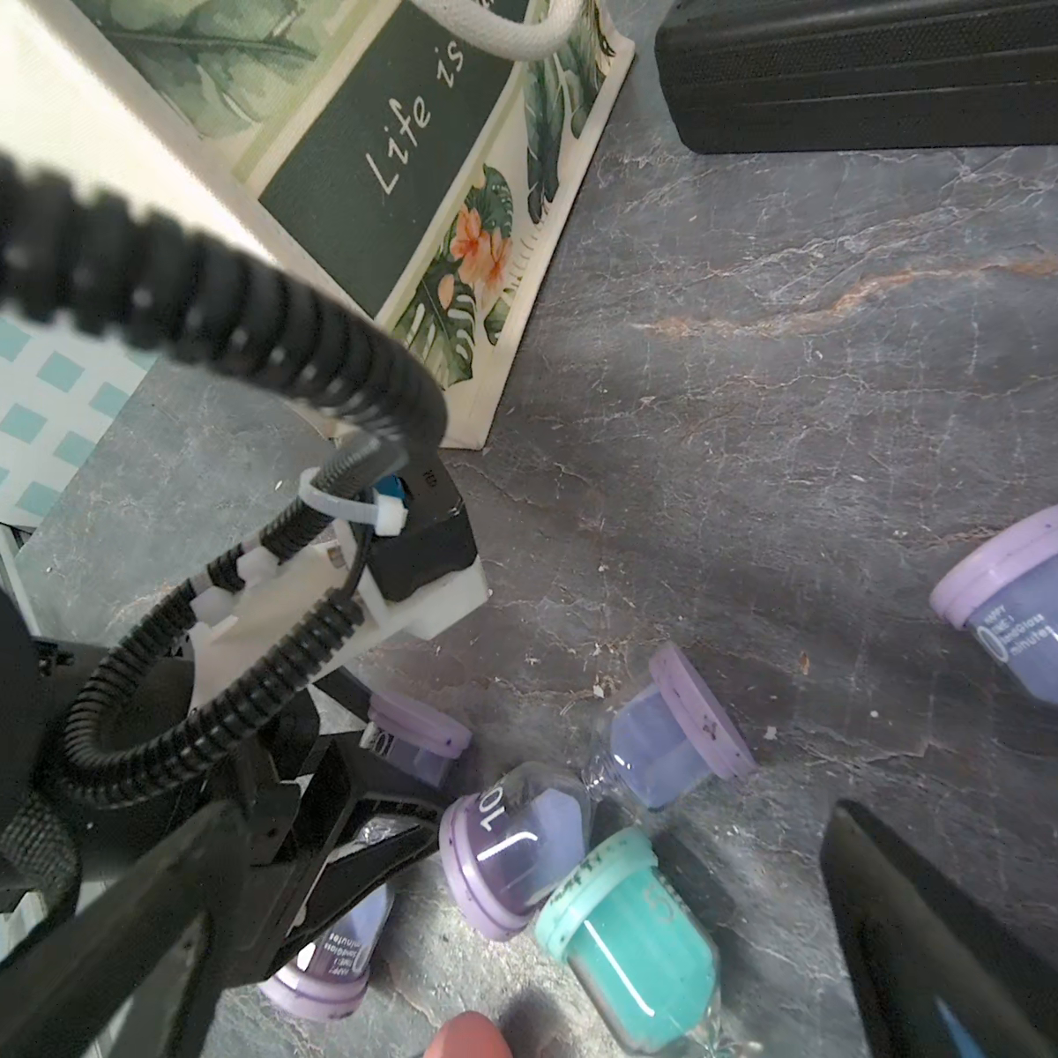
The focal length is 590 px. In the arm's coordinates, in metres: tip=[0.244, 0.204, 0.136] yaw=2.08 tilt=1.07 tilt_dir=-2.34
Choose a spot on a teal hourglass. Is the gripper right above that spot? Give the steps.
Teal hourglass: at (627, 942)
Where the gripper would land: (719, 872)
Offset right in the picture ≈ -0.021 m
Offset up in the picture ≈ -0.017 m
Picture right, in the arm's axes = (cos(yaw), sin(yaw)) = (cos(2.08), sin(2.08)) = (-0.487, 0.873)
Picture up, in the arm's axes = (-sin(yaw), cos(yaw)) = (-0.873, -0.487)
Move = offset right * picture right + offset up * picture up = -0.021 * (-0.487, 0.873) + (-0.017) * (-0.873, -0.487) = (0.025, -0.010) m
New position = tip + move = (0.244, 0.204) + (0.025, -0.010) = (0.269, 0.194) m
Distance to move = sqrt(0.025^2 + (-0.010)^2) = 0.027 m
Lined up (within 0.02 m)? 0.027 >= 0.02, so no
